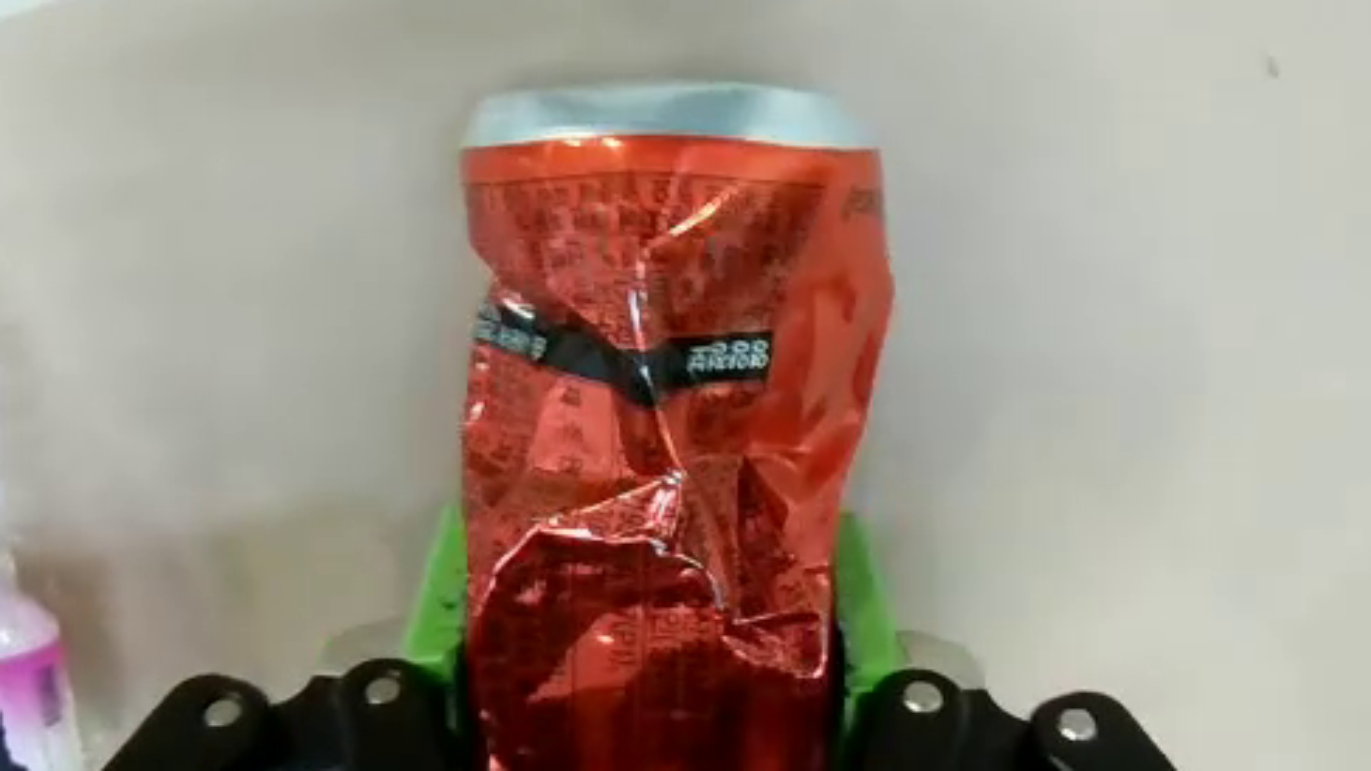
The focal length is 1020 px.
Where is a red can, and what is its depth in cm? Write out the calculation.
Position in the image: (677, 234)
Opposite edges: (465, 497), (839, 500)
Size in the image = √((839 − 465)² + (500 − 497)²) = 374 px
True size ≈ 4.3 cm
Distance from the camera = focal length × true size / size in the image = 1020 × 4.3 / 374 = 11.7 cm
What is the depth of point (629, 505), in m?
0.11
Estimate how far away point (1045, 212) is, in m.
0.15
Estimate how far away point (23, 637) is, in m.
0.14
